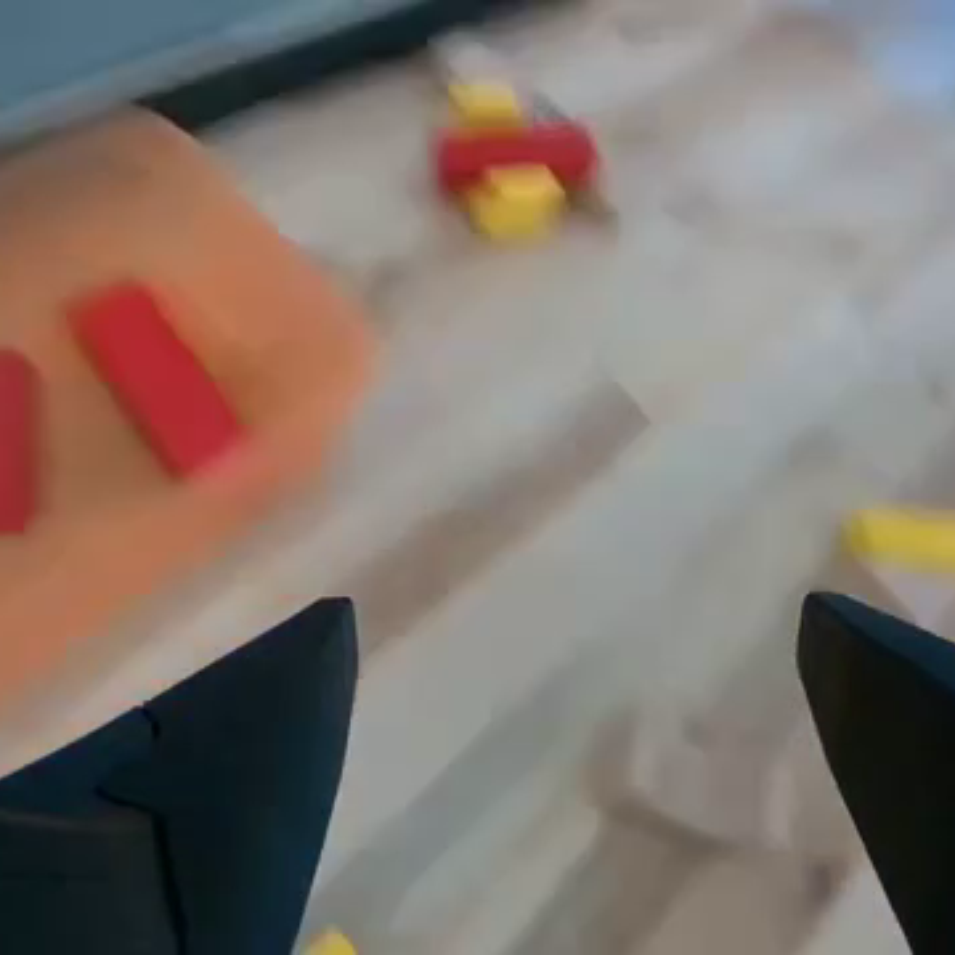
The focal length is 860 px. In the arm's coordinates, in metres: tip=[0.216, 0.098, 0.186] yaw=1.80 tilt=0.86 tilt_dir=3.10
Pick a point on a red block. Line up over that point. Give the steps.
Red block: pixel (168, 396)
Going straight down, the gripper lands at: (353, 811)
Offset right in the picture: about -0.079 m
Offset up in the picture: about 0.134 m
Picture right, in the arm's axes = (cos(yaw), sin(yaw)) = (cos(1.80), sin(1.80)) = (-0.227, 0.974)
Picture up, in the arm's axes = (-sin(yaw), cos(yaw)) = (-0.974, -0.227)
Move = offset right * picture right + offset up * picture up = -0.079 * (-0.227, 0.974) + 0.134 * (-0.974, -0.227) = (-0.113, -0.107) m
Goal = tip + move = (0.216, 0.098) + (-0.113, -0.107) = (0.103, -0.009) m
Distance to move = sqrt((-0.113)^2 + (-0.107)^2) = 0.156 m
Lined up before moving (within 0.02 m)? 0.156 >= 0.02, so no
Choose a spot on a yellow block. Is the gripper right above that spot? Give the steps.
Yellow block: pixel (948, 542)
Going straight down, the gripper lands at: (353, 811)
Offset right in the picture: about 0.251 m
Offset up in the picture: about 0.116 m
Picture right, in the arm's axes = (cos(yaw), sin(yaw)) = (cos(1.80), sin(1.80)) = (-0.227, 0.974)
Picture up, in the arm's axes = (-sin(yaw), cos(yaw)) = (-0.974, -0.227)
Move = offset right * picture right + offset up * picture up = 0.251 * (-0.227, 0.974) + 0.116 * (-0.974, -0.227) = (-0.170, 0.218) m
Goal = tip + move = (0.216, 0.098) + (-0.170, 0.218) = (0.046, 0.316) m
Distance to move = sqrt((-0.170)^2 + 0.218^2) = 0.276 m
Lined up (within 0.02 m)? 0.276 >= 0.02, so no
